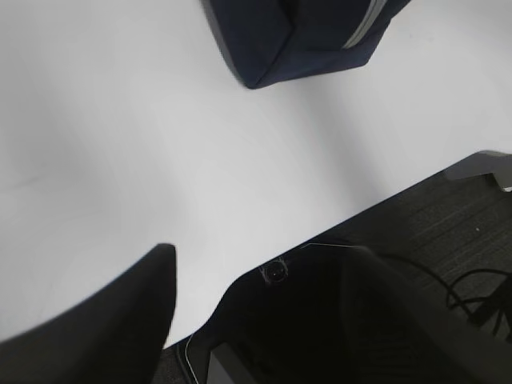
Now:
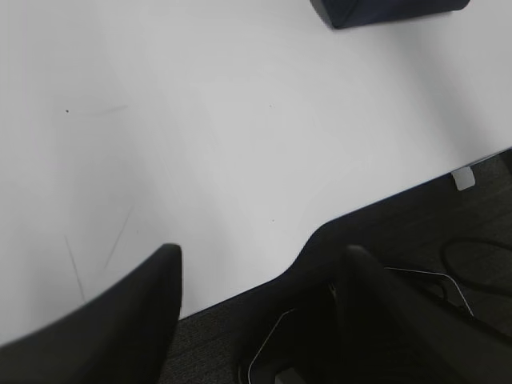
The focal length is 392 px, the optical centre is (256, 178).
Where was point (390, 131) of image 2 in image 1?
[299, 187]
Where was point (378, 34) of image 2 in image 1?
[290, 90]
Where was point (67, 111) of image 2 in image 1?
out of view
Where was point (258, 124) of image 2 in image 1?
[178, 187]
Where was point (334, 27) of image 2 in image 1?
[247, 88]
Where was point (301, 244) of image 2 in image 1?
[220, 299]
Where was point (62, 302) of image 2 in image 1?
out of view
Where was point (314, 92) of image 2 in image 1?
[231, 152]
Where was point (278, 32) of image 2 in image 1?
[195, 91]
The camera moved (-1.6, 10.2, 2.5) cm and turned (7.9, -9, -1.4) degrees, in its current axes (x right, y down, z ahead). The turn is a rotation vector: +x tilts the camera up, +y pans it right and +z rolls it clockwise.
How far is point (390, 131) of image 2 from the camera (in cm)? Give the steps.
In image 1: (299, 187)
Lens distortion: small
Corrected for the turn = (299, 187) rotated by (-7.9, 9, 1.4) degrees = (363, 245)
Shift in y = 245 - 131 = 114 px
Pixels from centre = 245 - 178 = 67 px
Depth = (focal length × move down - pixels from centre × move ahead) / shift = (392 × 10.2 - 67 × 2.5) / 114 = (3998.4 - 167.5) / 114 = 3830.9 / 114 = 33.6 cm
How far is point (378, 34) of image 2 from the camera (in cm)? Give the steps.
In image 1: (290, 90)
Lens distortion: small
Corrected for the turn = (290, 90) rotated by (-7.9, 9, 1.4) degrees = (354, 146)
Shift in y = 146 - 34 = 112 px
Pixels from centre = 146 - 178 = -32 px
Depth = (focal length × move down - pixels from centre × move ahead) / shift = (392 × 10.2 - (-32) × 2.5) / 112 = (3998.4 - (-80)) / 112 = 4078.4 / 112 = 36.4 cm
